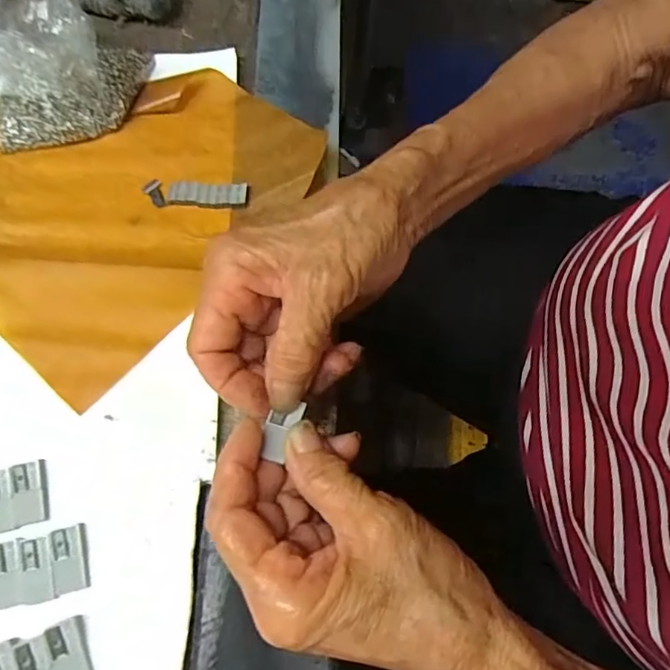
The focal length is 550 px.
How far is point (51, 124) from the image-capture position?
0.323 meters

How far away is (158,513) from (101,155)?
20.9cm

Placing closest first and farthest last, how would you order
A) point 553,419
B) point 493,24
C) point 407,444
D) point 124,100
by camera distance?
point 553,419 → point 124,100 → point 407,444 → point 493,24

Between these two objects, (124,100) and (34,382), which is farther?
(124,100)

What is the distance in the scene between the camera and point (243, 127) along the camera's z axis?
32.9cm

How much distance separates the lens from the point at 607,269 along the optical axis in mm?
273

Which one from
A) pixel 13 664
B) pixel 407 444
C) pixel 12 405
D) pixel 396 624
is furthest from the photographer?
pixel 407 444

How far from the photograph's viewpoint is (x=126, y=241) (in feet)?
0.994

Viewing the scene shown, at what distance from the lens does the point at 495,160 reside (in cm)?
27.1

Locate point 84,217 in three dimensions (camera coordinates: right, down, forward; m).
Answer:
(-0.140, -0.065, 0.310)

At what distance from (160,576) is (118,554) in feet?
0.077

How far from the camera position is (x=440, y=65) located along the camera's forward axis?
120.5 centimetres

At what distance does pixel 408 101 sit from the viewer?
4.030 ft

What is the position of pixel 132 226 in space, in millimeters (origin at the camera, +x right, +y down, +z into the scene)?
(-113, -60, 308)

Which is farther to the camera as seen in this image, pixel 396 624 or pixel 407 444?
pixel 407 444

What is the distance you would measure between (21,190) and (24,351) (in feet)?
0.340

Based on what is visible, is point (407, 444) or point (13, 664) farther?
point (407, 444)

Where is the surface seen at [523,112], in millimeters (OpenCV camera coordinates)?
(94, -111, 272)

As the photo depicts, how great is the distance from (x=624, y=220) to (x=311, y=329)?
0.189 m

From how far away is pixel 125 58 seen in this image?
13.34 inches

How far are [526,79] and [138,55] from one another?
234 mm

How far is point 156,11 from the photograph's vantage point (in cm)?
35.6
